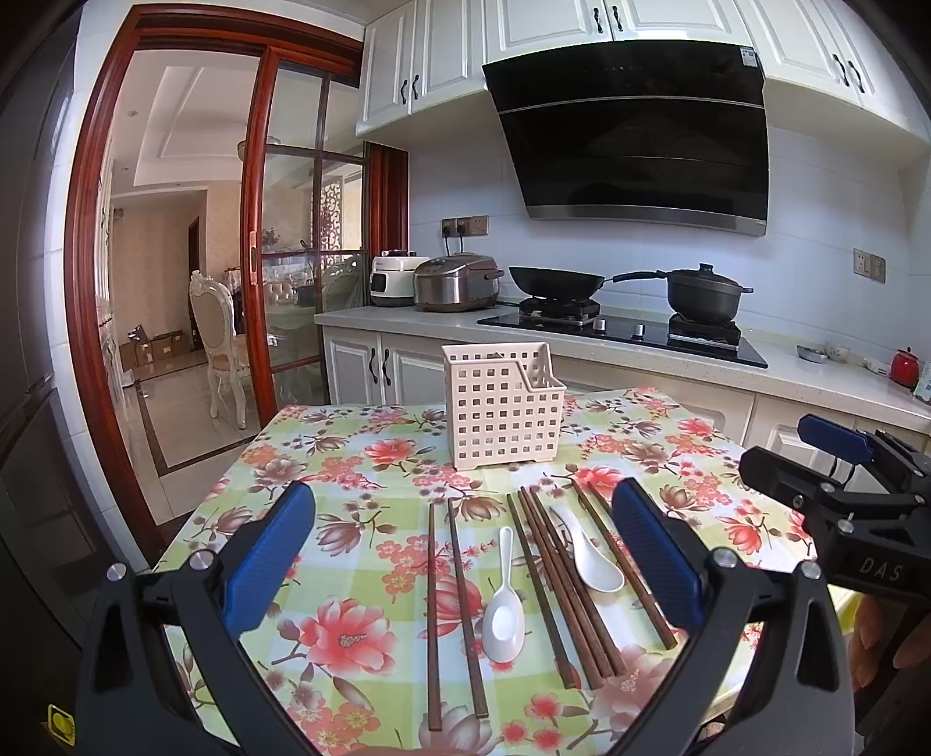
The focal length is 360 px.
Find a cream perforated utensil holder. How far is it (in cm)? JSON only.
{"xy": [502, 389], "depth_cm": 43.2}
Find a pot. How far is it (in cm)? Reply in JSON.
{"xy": [699, 295], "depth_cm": 77.6}
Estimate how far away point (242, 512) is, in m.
0.35
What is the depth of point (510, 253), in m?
1.48
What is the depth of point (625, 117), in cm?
80.9
